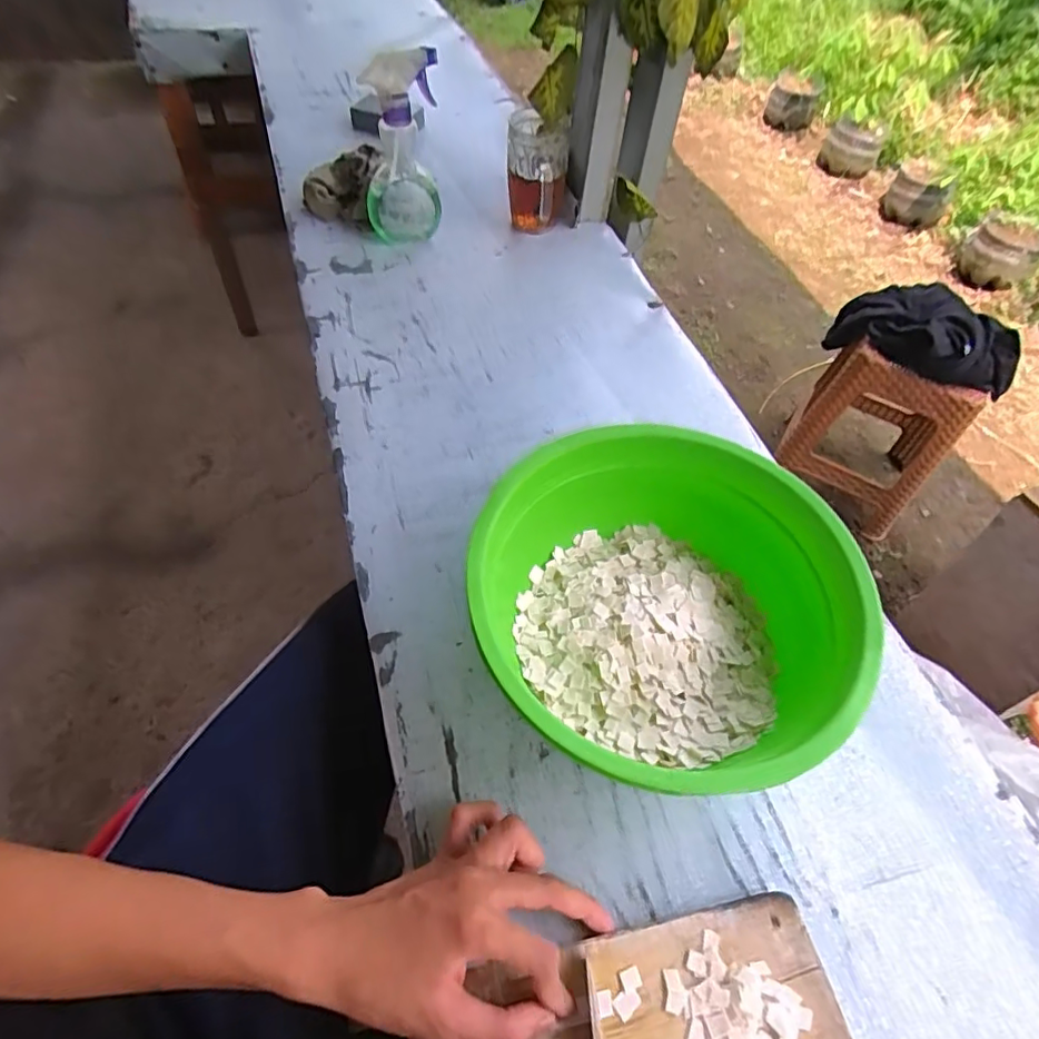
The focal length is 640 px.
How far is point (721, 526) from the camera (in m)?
0.397
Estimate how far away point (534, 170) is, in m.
0.781
